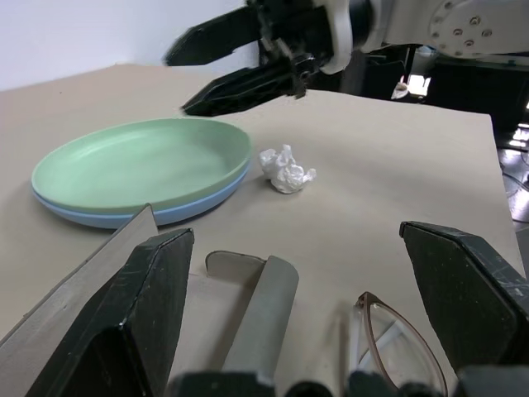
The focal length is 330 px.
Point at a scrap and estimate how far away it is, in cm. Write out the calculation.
Location: (286, 168)
Edges: (271, 182), (294, 158)
Apparent span = √((294 − 271)² + (182 − 158)²) = 33 px
True span ≈ 3.3 cm
Depth = focal length × true span ÷ apparent span = 330 × 3.3 ÷ 33 = 33.0 cm
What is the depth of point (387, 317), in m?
0.183
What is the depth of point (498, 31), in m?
0.197
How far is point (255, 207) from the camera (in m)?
0.272
